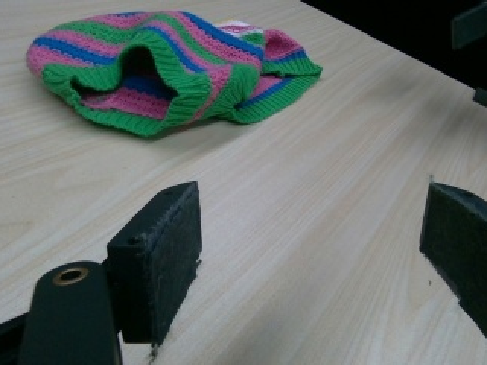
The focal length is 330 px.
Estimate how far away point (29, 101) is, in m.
0.21
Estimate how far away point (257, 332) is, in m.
0.15
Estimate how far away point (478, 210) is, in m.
0.08
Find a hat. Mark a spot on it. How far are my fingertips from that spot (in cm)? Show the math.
Where the fingertips would meet: at (311, 204), depth ≈ 11.4 cm
Hat: at (166, 69), depth ≈ 20.2 cm
Forward = object depth - fingertip depth = 20.2 - 11.4 = 8.8 cm
Right of the fingertips ≈ -8.1 cm
Down from the fingertips ≈ -7.7 cm
Distance = √(forward² + right² + down²) = √(8.8² + (-8.1)² + (-7.7)²) = 14.2 cm
